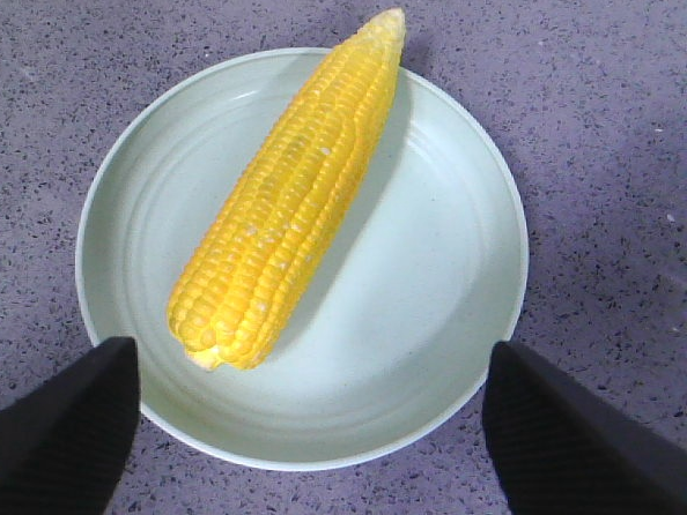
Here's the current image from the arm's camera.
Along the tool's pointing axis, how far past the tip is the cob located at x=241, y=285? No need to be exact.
9 centimetres or so.

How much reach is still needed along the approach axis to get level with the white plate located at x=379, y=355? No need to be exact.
11 centimetres more.

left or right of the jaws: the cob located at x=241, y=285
Left for the cob located at x=241, y=285.

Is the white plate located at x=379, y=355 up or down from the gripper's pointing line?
Move the gripper down.

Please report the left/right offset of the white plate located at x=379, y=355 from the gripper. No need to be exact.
It comes to 3 centimetres right.

